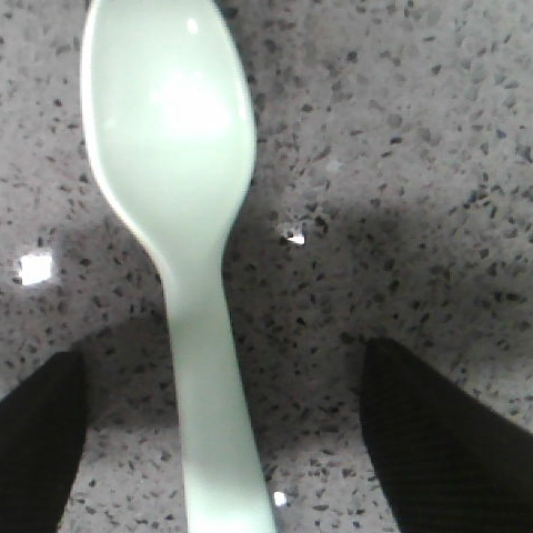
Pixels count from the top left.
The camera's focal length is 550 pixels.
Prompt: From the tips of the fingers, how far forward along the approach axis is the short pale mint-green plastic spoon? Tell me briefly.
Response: 1.1 cm.

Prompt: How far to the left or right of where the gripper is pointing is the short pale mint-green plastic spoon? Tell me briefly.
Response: Looks like 1.1 cm to the left.

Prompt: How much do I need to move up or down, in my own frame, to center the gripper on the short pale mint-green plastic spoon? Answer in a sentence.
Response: It's 5.6 cm up.

